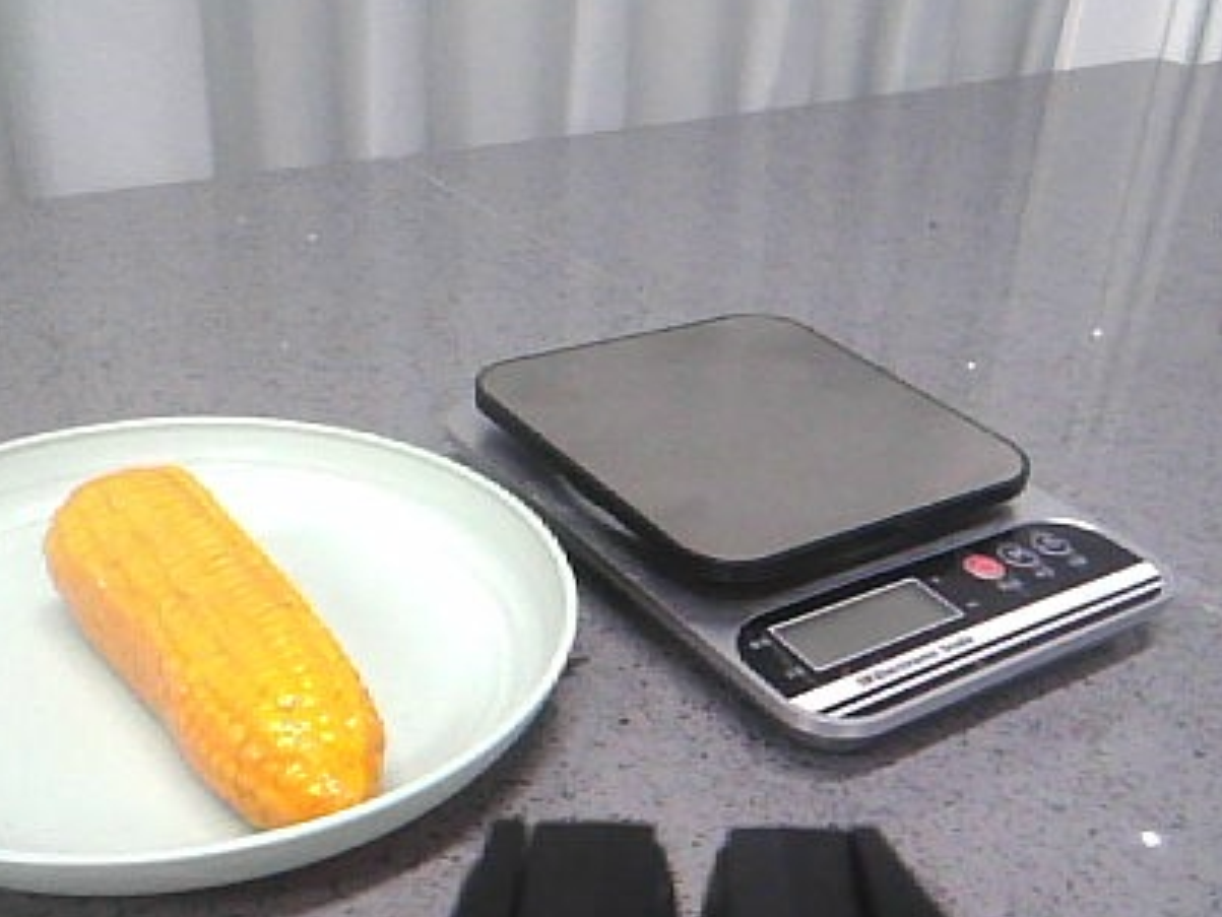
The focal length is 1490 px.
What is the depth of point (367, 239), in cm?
68.3
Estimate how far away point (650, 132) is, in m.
0.870
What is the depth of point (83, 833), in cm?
33.5
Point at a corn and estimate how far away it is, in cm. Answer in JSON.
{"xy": [208, 629], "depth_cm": 35.0}
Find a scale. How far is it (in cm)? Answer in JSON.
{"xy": [790, 507], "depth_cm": 43.2}
